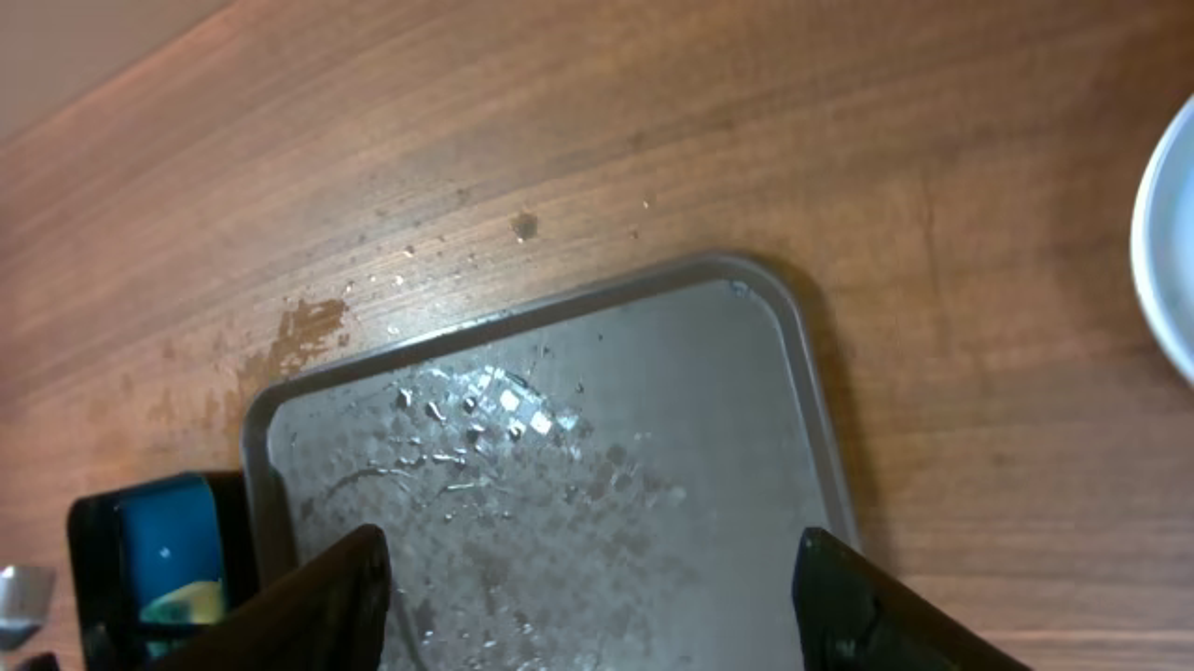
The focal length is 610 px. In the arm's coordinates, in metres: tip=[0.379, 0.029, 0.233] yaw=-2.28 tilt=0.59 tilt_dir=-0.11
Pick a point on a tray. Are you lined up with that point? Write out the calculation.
Tray: pixel (579, 446)
Going straight down, the gripper lands at: (754, 422)
Offset right in the picture: about -0.099 m
Offset up in the picture: about -0.018 m
Picture right, in the arm's axes = (cos(yaw), sin(yaw)) = (cos(-2.28), sin(-2.28)) = (-0.651, -0.759)
Picture up, in the arm's axes = (-sin(yaw), cos(yaw)) = (0.759, -0.651)
Move = offset right * picture right + offset up * picture up = -0.099 * (-0.651, -0.759) + (-0.018) * (0.759, -0.651) = (0.051, 0.087) m
New position = tip + move = (0.379, 0.029) + (0.051, 0.087) = (0.430, 0.116) m
Distance to move = sqrt(0.051^2 + 0.087^2) = 0.101 m
Lined up (within 0.02 m)? 0.101 >= 0.02, so no
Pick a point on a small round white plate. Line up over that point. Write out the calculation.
Small round white plate: pixel (1163, 217)
Going straight down, the gripper lands at: (754, 422)
Offset right in the picture: about 0.164 m
Offset up in the picture: about 0.089 m
Picture right, in the arm's axes = (cos(yaw), sin(yaw)) = (cos(-2.28), sin(-2.28)) = (-0.651, -0.759)
Picture up, in the arm's axes = (-sin(yaw), cos(yaw)) = (0.759, -0.651)
Move = offset right * picture right + offset up * picture up = 0.164 * (-0.651, -0.759) + 0.089 * (0.759, -0.651) = (-0.039, -0.182) m
New position = tip + move = (0.379, 0.029) + (-0.039, -0.182) = (0.340, -0.153) m
Distance to move = sqrt((-0.039)^2 + (-0.182)^2) = 0.186 m
Already lined up (within 0.02 m)? 0.186 >= 0.02, so no
